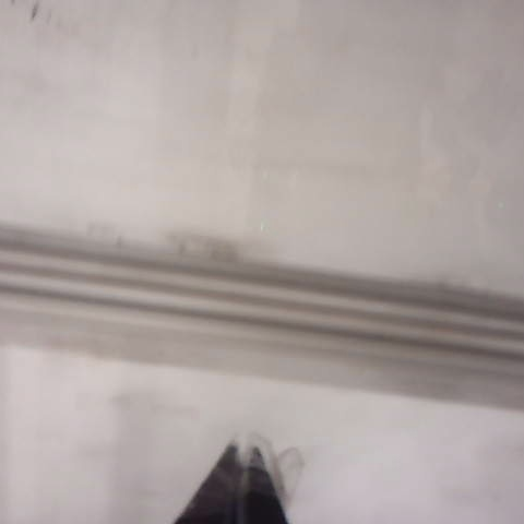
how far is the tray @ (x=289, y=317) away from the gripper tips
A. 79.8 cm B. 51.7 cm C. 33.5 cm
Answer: C
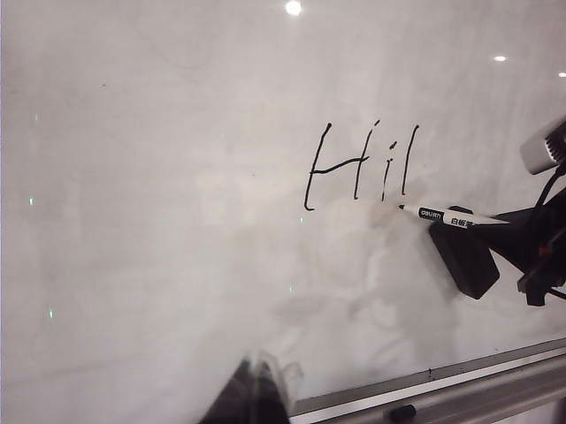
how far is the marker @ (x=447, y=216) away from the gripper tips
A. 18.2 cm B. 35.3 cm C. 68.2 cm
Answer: B
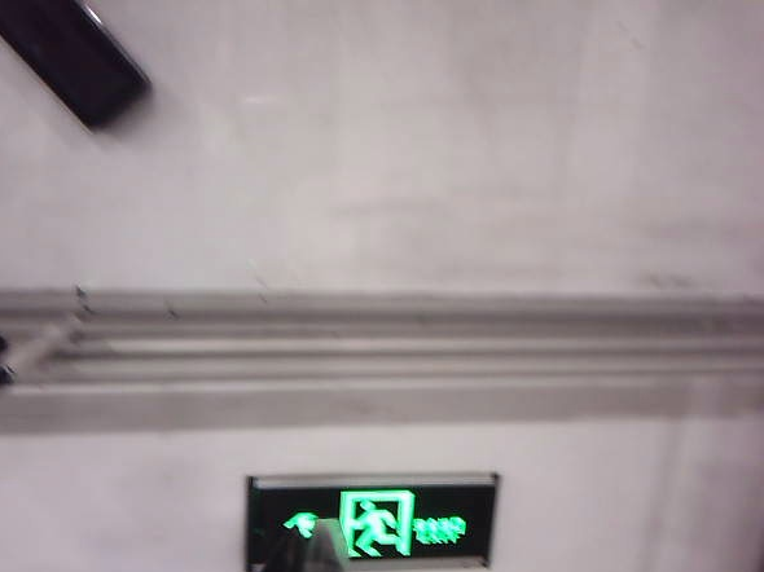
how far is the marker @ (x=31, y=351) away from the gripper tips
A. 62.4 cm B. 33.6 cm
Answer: B
